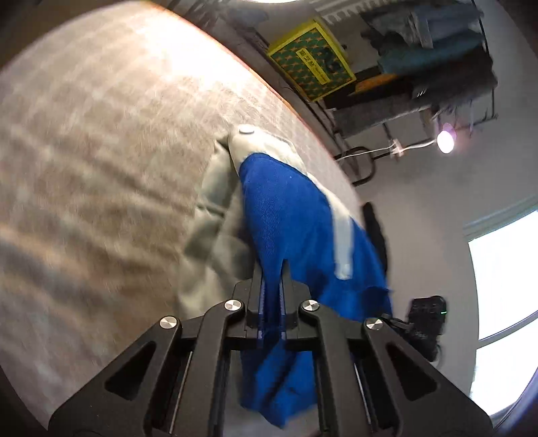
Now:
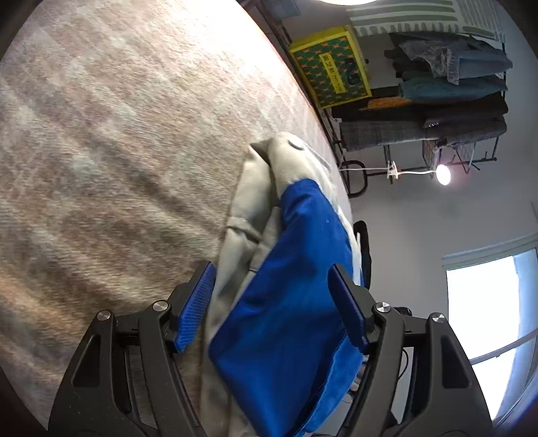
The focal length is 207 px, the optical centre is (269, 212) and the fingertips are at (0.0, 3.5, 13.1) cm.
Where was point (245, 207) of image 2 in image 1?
[207, 189]
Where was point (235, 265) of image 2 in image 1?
[202, 232]
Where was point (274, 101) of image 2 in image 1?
[237, 105]
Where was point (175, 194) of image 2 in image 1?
[151, 188]
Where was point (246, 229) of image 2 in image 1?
[209, 205]
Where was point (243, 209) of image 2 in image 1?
[206, 191]
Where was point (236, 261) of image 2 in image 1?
[202, 229]
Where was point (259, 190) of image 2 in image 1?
[220, 174]
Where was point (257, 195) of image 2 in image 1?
[217, 178]
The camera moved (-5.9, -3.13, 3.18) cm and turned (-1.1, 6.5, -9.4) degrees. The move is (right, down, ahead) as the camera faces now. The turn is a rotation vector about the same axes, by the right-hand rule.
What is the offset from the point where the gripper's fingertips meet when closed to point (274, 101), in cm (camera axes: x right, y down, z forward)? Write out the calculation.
Same point in image 1: (237, 105)
Lens distortion: noticeable, but triangulation still works here
Corrected for the turn = (237, 105) rotated by (1.1, -6.5, 9.4) degrees = (231, 92)
Parallax in x = 231 − 274 = -43 px
Pixels from centre = 231 − 269 = -38 px
Depth = (focal length × move right − pixels from centre × move ahead) ÷ parallax = (207 × (-5.9) − (-38) × 3.18) ÷ (-43) = (-1221.3 − (-120.84)) ÷ (-43) = -1100.46 ÷ (-43) = 25.6 cm
Right of the camera ≈ 0.6 cm
Down from the camera ≈ -15.4 cm
From the fingertips = (right, down, depth) − fingertips = (0.6, -15.4, 25.6) − (0.0, 3.5, 13.1) = (0.6, -18.9, 12.5) cm
Between the fingers? no
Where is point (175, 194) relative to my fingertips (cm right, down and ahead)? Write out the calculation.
Same point in image 1: (151, 188)
Lens distortion: too large to triangulate
Depth ≈ 11.1 cm
Right of the camera ≈ -5.5 cm
Down from the camera ≈ -1.1 cm
From the fingertips = (right, down, depth) − fingertips = (-5.5, -1.1, 11.1) − (0.0, 3.5, 13.1) = (-5.5, -4.6, -2.0) cm
Between the fingers? no
